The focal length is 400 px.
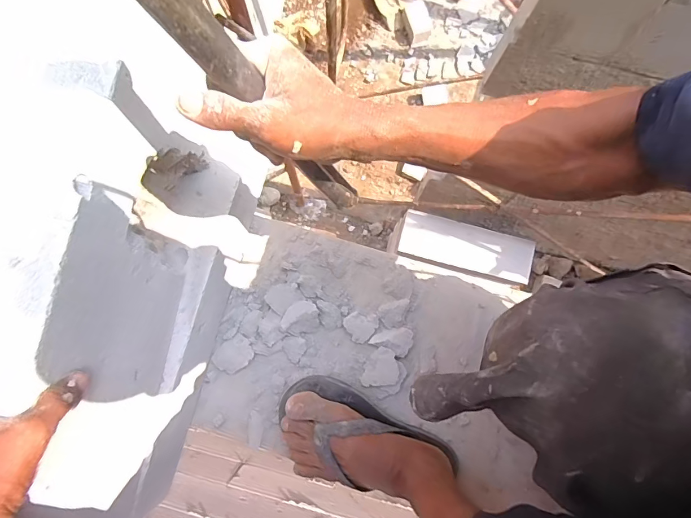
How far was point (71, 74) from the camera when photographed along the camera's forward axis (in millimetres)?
298

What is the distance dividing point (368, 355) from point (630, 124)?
1.219ft

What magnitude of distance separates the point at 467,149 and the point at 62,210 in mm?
288

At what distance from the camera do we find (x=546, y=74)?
0.938 meters

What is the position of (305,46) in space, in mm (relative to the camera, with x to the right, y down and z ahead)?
(-218, -1147, 2153)

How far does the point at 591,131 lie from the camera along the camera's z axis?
271 mm

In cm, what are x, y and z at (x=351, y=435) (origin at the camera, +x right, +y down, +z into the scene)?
(0.7, 19.2, 43.4)

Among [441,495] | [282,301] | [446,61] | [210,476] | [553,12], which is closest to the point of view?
[441,495]

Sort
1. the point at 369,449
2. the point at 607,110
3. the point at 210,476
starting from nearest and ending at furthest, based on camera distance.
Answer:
1. the point at 607,110
2. the point at 369,449
3. the point at 210,476

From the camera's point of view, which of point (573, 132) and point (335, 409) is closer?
point (573, 132)

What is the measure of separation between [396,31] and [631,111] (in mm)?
2162

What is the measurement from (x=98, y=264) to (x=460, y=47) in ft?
7.263

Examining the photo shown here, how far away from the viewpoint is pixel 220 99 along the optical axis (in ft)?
0.812

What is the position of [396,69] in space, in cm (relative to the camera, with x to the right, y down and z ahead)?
(27.0, -100.2, 211.1)

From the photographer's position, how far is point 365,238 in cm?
204.3

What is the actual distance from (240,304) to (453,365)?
0.962 feet

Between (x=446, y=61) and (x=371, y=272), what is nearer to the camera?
(x=371, y=272)

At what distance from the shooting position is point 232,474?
107.3 cm

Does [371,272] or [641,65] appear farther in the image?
[641,65]

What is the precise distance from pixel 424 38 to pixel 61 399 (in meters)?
2.286

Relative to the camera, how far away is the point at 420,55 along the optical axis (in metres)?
2.070

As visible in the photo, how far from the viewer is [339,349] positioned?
0.534m

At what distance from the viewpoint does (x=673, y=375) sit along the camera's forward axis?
18.3 centimetres
